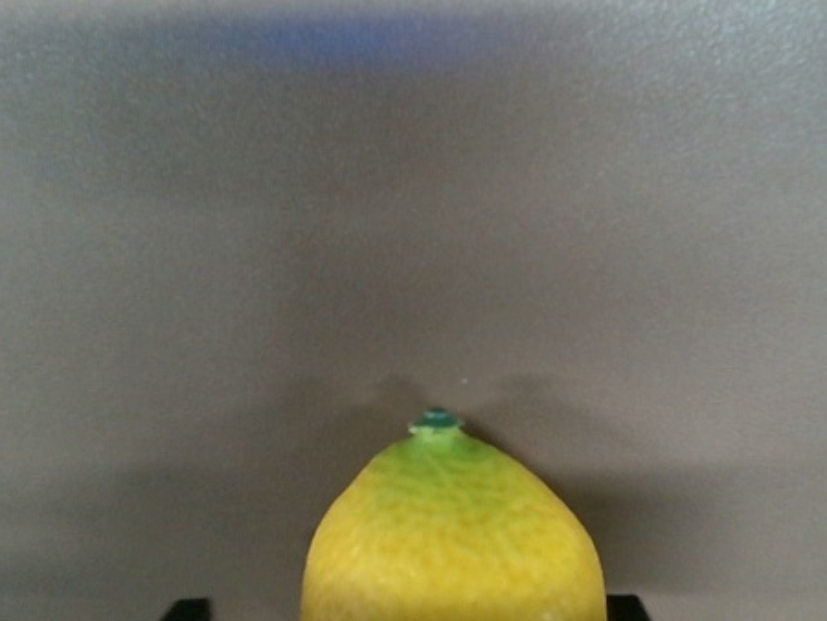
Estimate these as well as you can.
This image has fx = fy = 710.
(1) Quick one: fingertip distance to the lemon seen at [453, 616]? Round it.
Solution: ~5 centimeters
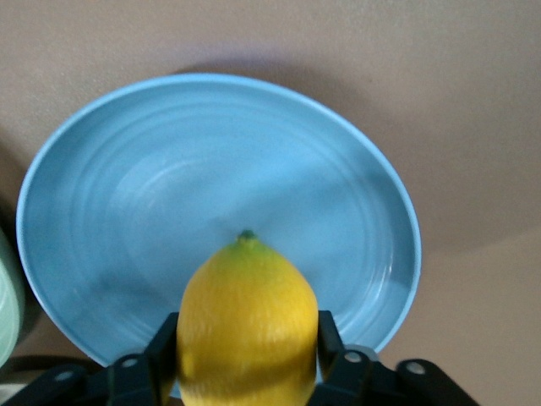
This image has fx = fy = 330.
(2) Quick one: fingertip distance to the blue plate seen at [211, 186]? Round it.
Solution: ~7 centimeters
